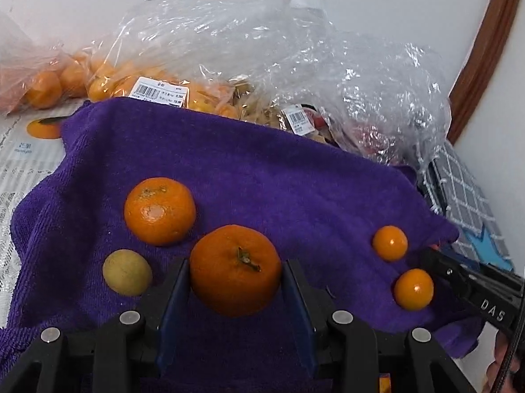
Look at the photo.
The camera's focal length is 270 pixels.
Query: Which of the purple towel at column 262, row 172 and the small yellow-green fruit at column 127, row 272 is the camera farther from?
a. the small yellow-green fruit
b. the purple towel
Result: b. the purple towel
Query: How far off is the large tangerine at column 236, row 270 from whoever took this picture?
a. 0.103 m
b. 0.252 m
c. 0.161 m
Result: a. 0.103 m
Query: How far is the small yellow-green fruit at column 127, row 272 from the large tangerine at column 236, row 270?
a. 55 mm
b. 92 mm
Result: a. 55 mm
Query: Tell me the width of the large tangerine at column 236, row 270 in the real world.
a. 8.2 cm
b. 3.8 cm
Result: b. 3.8 cm
